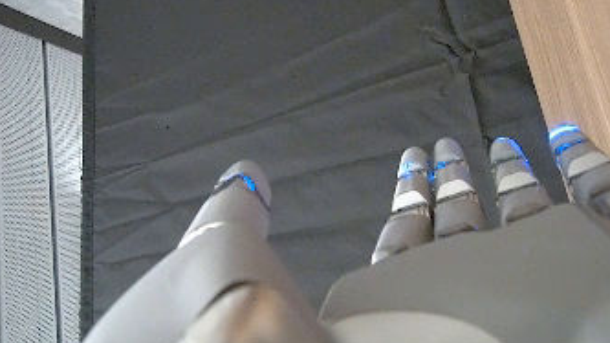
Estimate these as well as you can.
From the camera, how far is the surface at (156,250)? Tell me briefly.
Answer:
It's about 0.82 m away.
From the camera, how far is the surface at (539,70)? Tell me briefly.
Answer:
It's about 0.42 m away.
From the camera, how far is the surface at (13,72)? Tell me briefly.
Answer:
It's about 1.66 m away.
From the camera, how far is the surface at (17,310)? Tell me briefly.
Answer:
It's about 1.54 m away.
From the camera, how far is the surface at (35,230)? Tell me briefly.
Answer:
It's about 1.64 m away.
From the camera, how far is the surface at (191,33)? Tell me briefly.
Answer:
It's about 0.83 m away.
